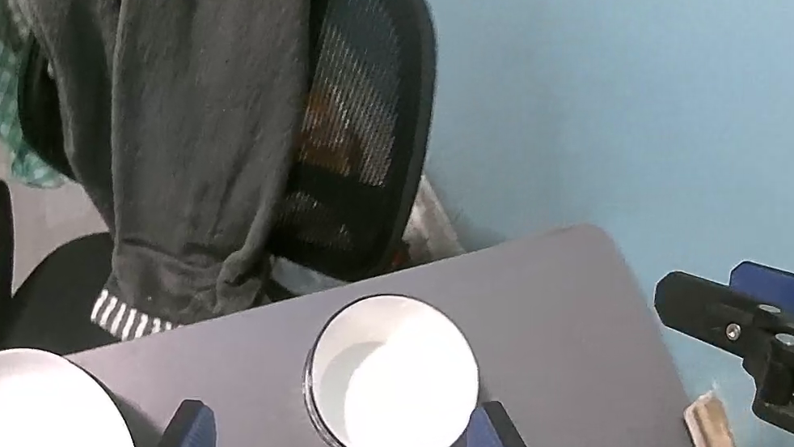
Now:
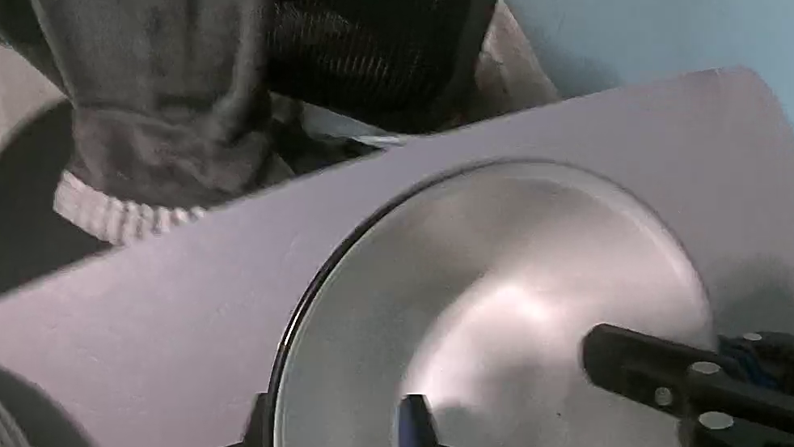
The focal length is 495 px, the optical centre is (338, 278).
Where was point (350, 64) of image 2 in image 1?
[326, 235]
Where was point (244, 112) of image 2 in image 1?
[250, 263]
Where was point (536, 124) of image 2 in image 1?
[439, 270]
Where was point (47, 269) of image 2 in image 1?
hidden
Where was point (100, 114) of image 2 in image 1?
[137, 250]
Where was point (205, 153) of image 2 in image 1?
[216, 289]
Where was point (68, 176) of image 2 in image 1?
[105, 293]
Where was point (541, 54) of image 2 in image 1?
[459, 229]
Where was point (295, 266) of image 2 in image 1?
[302, 343]
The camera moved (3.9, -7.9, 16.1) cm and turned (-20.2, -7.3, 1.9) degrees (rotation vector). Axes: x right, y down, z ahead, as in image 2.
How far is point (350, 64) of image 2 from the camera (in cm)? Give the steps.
In image 1: (326, 235)
Lens distortion: too large to triangulate
Estimated depth ≈ 32.3 cm
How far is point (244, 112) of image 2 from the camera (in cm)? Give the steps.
In image 1: (250, 263)
Lens distortion: too large to triangulate
Estimated depth ≈ 37.4 cm
